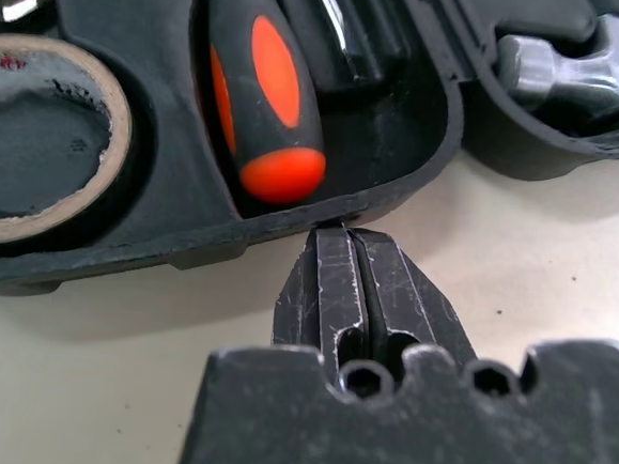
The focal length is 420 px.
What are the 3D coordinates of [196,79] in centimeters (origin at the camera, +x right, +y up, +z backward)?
(-3.0, 4.0, -11.1)

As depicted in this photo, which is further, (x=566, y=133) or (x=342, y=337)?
(x=566, y=133)

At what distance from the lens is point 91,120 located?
0.108 m

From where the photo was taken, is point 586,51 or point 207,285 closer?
point 207,285

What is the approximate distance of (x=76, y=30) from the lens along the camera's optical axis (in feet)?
0.360

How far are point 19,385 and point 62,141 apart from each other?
2.29 inches

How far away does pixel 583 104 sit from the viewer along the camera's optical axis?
0.127 m

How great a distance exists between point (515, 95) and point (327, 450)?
12.2 centimetres

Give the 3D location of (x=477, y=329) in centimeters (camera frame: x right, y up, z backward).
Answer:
(4.6, -2.7, -11.6)

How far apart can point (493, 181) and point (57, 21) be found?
13.3 centimetres

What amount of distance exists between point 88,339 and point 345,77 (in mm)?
98

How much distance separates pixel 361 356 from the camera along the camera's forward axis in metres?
0.069

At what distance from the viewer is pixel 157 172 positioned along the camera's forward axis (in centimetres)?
9.7

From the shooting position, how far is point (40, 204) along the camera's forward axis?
0.100m

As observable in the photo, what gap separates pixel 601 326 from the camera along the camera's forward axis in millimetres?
119

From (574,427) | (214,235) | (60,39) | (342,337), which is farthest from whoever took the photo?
(60,39)

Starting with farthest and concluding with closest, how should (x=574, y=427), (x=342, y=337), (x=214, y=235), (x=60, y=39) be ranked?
(x=60, y=39)
(x=214, y=235)
(x=342, y=337)
(x=574, y=427)

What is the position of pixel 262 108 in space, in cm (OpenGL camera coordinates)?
(-1.2, 3.1, -10.6)

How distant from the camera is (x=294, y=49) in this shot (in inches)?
4.52

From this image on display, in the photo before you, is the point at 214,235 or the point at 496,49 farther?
the point at 496,49

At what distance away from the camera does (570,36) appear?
134mm

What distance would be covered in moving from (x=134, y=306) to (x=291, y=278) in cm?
4.8

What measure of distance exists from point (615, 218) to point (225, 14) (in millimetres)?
132
